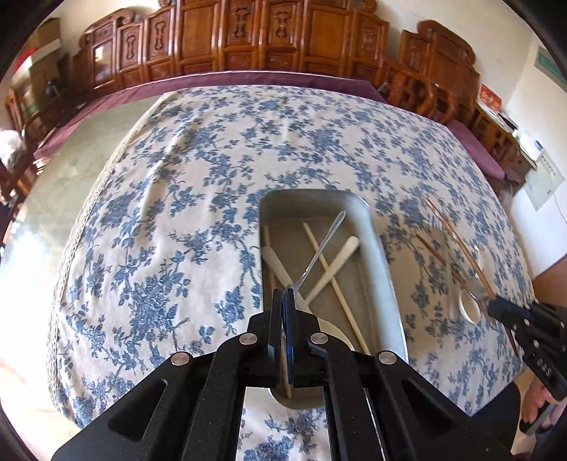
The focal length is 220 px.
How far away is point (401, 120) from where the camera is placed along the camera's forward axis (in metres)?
0.493

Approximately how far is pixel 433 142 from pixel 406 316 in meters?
0.519

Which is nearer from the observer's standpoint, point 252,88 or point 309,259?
point 309,259

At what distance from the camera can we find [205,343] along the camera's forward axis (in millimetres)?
189

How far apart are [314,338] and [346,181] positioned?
28.7 cm

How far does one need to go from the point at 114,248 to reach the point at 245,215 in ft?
0.614

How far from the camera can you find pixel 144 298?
0.205 meters

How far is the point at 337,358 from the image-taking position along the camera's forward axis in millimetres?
67

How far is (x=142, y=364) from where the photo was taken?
167mm

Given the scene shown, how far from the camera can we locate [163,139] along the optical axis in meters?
0.348

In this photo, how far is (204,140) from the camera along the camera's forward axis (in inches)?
13.76

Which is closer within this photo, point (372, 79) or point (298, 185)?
point (298, 185)

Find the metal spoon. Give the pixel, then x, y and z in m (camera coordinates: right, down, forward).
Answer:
[336, 223], at (0.066, -0.022, 0.263)

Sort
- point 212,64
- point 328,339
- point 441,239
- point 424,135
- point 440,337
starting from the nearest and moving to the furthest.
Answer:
point 328,339
point 440,337
point 441,239
point 424,135
point 212,64

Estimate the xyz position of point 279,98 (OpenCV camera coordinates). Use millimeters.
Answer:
(-9, -358, 460)

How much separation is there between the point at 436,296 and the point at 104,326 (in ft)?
1.389

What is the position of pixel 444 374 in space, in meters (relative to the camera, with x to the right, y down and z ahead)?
(0.206, 0.169, 0.181)

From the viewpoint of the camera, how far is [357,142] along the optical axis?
386mm

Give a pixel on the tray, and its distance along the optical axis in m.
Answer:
(381, 270), 0.201 m
